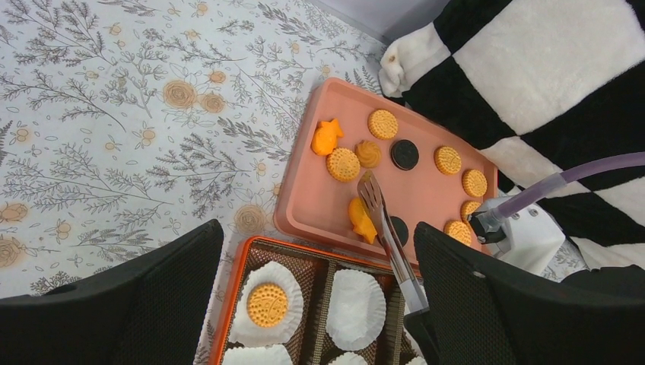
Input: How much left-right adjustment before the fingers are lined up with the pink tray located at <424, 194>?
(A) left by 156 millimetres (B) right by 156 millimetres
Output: B
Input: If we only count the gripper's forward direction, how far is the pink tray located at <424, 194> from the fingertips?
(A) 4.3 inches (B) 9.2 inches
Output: B
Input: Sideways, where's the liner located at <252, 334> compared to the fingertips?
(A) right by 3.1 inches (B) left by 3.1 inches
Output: B
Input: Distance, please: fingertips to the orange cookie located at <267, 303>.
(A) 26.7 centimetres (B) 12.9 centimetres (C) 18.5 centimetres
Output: A
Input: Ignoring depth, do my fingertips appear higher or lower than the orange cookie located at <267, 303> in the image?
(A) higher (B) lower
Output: A
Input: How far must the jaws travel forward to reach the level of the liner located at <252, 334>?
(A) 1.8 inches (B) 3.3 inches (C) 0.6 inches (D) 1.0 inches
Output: D
